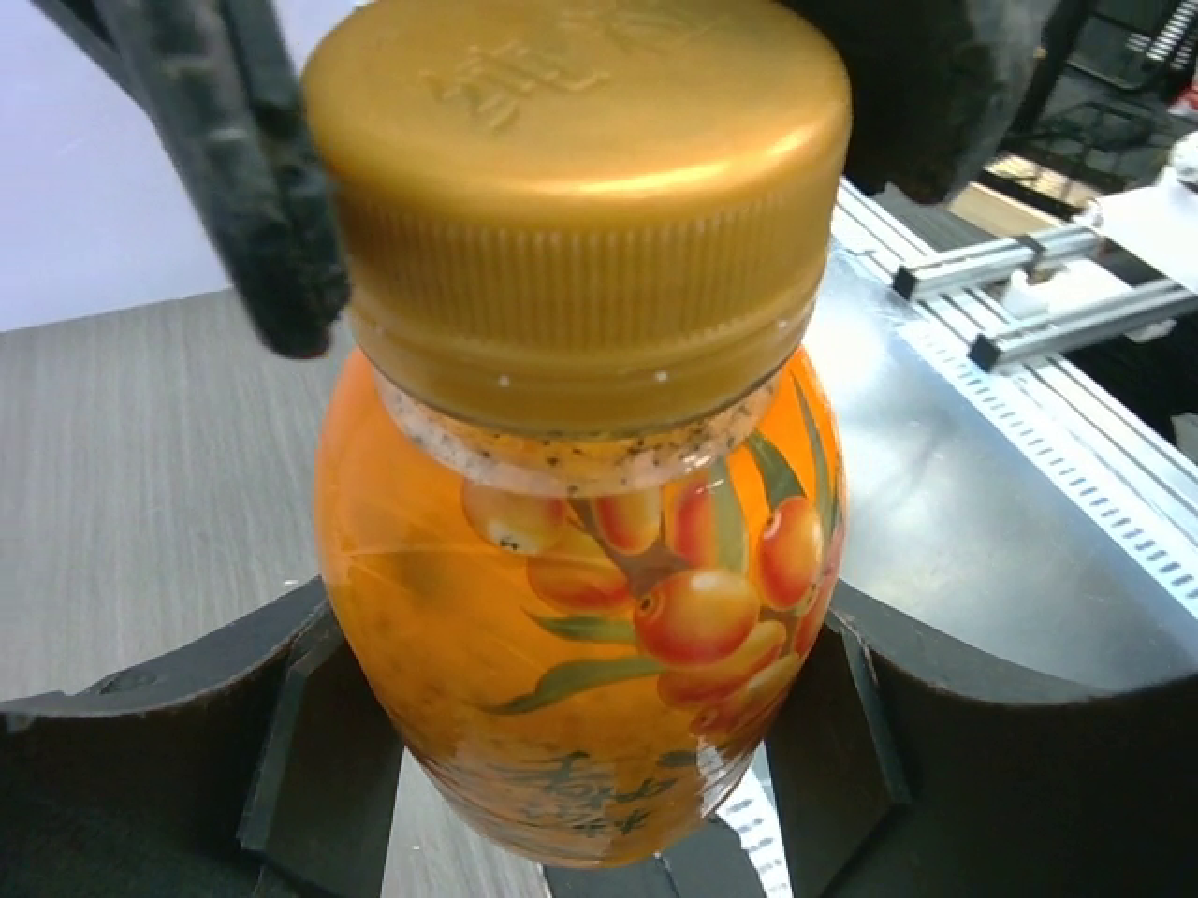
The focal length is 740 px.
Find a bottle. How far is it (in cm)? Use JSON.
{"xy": [581, 481], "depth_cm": 6.7}
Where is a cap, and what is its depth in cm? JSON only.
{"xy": [588, 186], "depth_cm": 4.7}
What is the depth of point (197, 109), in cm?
3.3
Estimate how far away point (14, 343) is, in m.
0.635
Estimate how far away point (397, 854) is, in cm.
38.4
